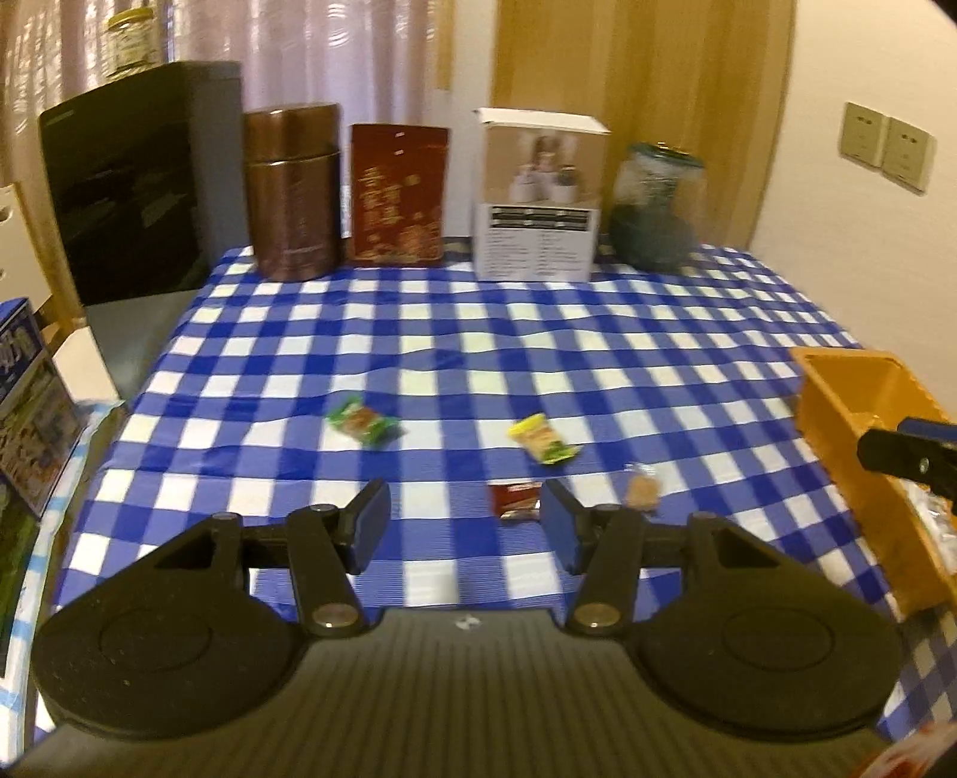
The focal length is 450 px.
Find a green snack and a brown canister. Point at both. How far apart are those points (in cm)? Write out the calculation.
Green snack: pixel (360, 422), depth ≈ 29.2 cm
Brown canister: pixel (290, 144), depth ≈ 38.8 cm
Gap in the image plane ≈ 29.0 cm
Depth gap = 38.8 − 29.2 = 9.6 cm
Total distance = √(gap in the image plane² + depth gap²) = √(29.0² + 9.6²) = 30.5 cm
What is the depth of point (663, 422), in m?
0.33
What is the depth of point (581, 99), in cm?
49.6
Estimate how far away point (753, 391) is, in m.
0.36
